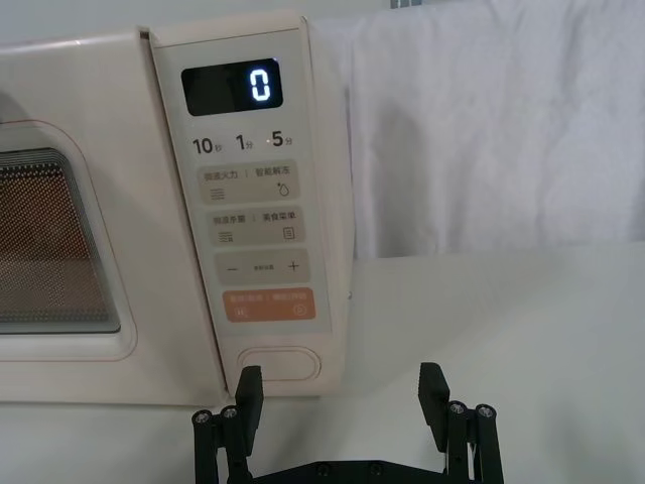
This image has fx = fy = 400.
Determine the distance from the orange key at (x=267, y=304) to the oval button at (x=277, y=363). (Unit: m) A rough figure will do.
0.05 m.
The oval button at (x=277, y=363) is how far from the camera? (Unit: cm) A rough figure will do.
27 cm.
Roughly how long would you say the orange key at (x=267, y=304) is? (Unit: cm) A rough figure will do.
6 cm.
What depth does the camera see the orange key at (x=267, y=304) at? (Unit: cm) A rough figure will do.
25 cm.
